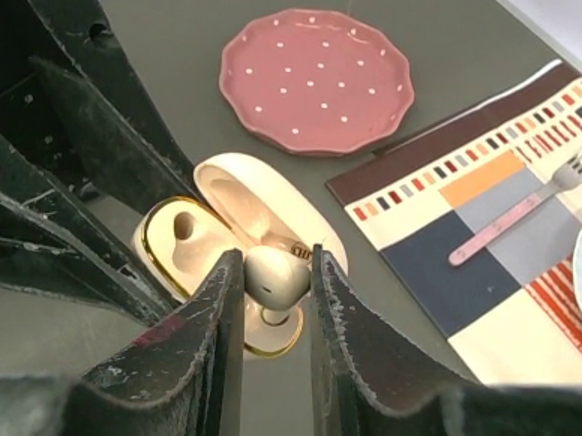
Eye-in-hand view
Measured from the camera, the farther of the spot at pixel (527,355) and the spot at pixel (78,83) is the spot at pixel (527,355).
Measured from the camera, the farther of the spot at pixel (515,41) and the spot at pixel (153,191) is the spot at pixel (515,41).
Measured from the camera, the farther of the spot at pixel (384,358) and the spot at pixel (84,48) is the spot at pixel (84,48).
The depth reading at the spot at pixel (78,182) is 0.214 m.
